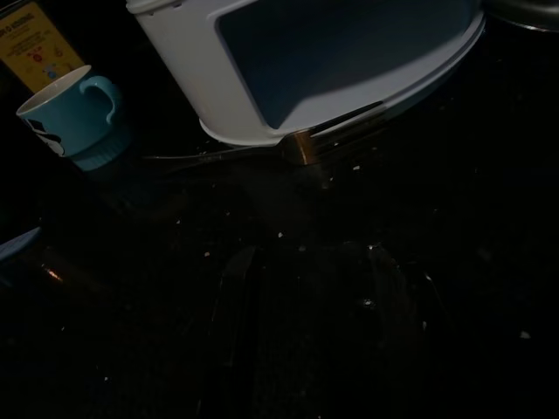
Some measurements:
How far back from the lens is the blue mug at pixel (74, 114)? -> 13 inches
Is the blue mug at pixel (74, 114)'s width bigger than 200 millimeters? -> no
